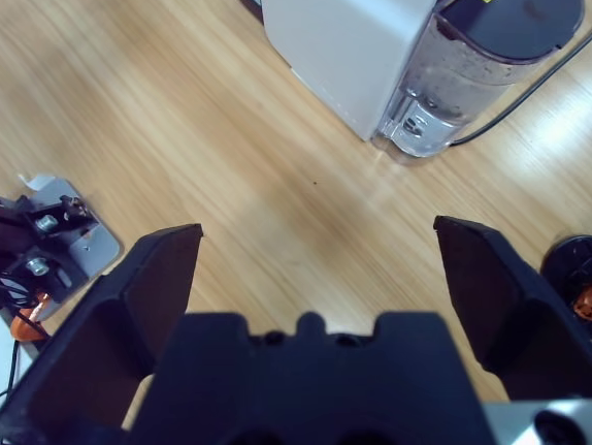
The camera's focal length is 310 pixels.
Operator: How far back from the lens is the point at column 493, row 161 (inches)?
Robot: around 13.6 in
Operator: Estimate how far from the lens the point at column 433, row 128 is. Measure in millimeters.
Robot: around 272 mm
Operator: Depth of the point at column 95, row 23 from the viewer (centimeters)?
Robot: around 38.7 cm
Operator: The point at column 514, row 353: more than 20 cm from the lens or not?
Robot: no
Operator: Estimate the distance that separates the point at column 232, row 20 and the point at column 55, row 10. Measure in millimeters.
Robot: around 222 mm
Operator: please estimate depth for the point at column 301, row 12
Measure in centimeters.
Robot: around 28.6 cm
